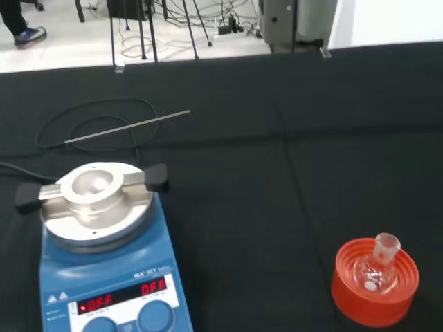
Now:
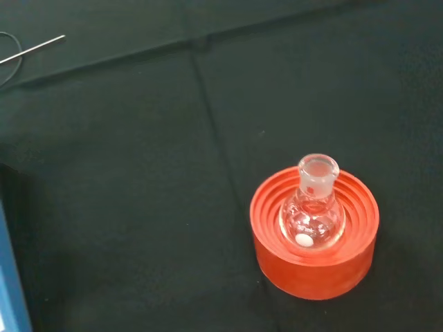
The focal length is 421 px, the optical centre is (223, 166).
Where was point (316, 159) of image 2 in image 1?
[387, 236]
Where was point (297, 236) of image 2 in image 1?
[366, 282]
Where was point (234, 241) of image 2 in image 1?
[316, 281]
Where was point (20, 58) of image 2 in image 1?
[157, 122]
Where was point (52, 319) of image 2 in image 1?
[195, 308]
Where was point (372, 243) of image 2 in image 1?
[413, 295]
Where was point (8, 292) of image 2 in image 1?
[180, 284]
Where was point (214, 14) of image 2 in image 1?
[301, 114]
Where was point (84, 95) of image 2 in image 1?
[207, 159]
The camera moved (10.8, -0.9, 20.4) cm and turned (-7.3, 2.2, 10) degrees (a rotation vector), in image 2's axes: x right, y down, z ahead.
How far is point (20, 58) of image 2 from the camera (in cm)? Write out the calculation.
Match in image 1: (157, 122)
Lens distortion: small
With the camera's turn undone = (157, 122) rotated by (7.3, -2.2, -10) degrees = (127, 81)
Parallax in x = 127 - 20 = 107 px
Pixels from centre = 127 - 223 = -96 px
Depth = (focal length · move right - pixels from centre · move ahead) / parallax = (421 · 10.8 - (-96) · 20.4) / 107 = (4546.8 - (-1958.4)) / 107 = 6505.2 / 107 = 60.8 cm
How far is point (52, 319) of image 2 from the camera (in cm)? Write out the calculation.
Match in image 1: (195, 308)
Lens distortion: small
With the camera's turn undone = (195, 308) rotated by (7.3, -2.2, -10) degrees = (200, 255)
Parallax in x = 200 - 52 = 148 px
Pixels from centre = 200 - 223 = -23 px
Depth = (focal length · move right - pixels from centre · move ahead) / parallax = (421 · 10.8 - (-23) · 20.4) / 148 = (4546.8 - (-469.2)) / 148 = 5016 / 148 = 33.9 cm
